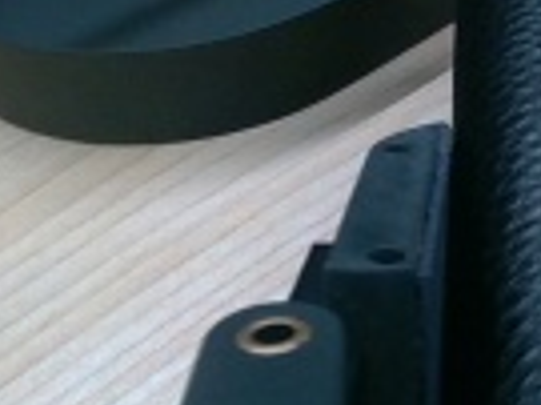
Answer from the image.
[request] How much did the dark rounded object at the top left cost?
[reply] Can't tell from the photo
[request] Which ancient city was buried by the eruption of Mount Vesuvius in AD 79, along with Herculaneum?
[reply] Pompeii
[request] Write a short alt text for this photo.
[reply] Dark objects on a pale wood-grain surface
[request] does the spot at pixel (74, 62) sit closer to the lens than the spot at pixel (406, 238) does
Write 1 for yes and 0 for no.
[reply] 0
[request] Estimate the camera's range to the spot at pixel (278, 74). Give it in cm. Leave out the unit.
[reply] 22.9
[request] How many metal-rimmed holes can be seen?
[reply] One
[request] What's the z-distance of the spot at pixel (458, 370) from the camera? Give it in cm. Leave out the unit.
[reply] 8.3
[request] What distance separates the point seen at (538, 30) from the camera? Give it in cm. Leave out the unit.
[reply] 11.7
